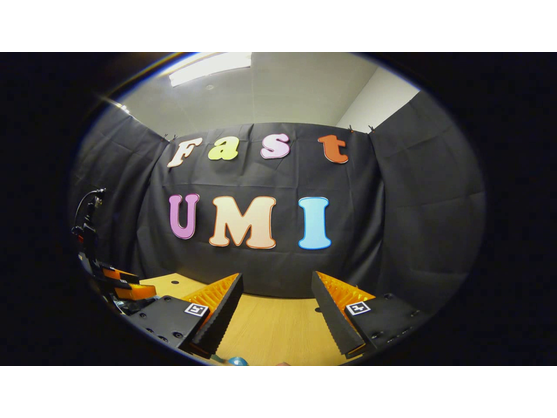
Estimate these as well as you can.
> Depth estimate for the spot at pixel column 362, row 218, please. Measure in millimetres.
706 mm
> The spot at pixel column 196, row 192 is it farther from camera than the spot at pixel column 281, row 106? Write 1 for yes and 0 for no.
0
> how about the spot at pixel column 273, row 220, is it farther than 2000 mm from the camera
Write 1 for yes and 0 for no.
0
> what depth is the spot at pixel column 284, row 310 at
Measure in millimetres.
541 mm
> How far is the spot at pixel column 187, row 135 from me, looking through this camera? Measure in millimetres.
918 mm
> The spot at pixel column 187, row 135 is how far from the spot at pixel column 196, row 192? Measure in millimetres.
780 mm
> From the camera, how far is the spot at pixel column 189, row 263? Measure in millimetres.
699 mm
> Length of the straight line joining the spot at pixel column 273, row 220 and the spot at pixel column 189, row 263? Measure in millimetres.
619 mm
